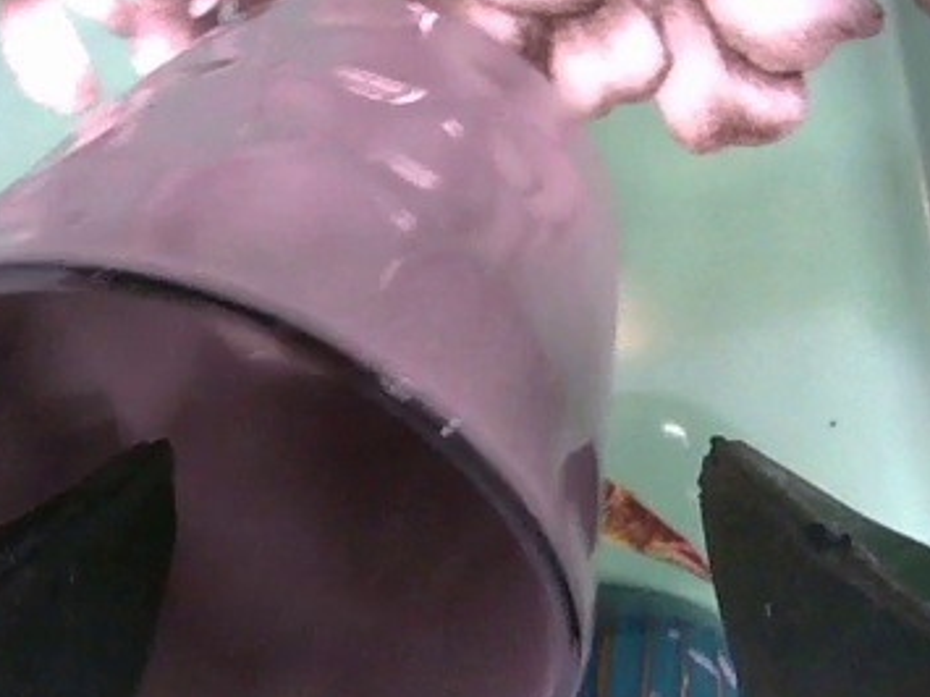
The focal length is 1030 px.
[request] Which way is the purple mug, left or right of the gripper jaws?
[reply] left
